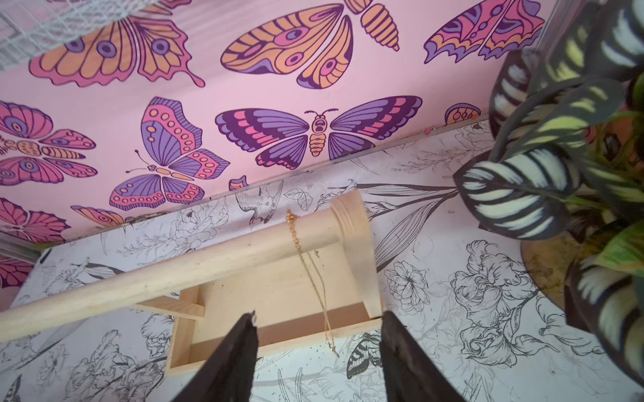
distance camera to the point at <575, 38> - 11.5 centimeters
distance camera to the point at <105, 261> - 49.0 centimeters
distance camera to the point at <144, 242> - 49.1 centimeters
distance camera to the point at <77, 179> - 46.4 centimeters
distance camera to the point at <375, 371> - 27.4 centimeters
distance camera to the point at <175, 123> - 40.3 centimeters
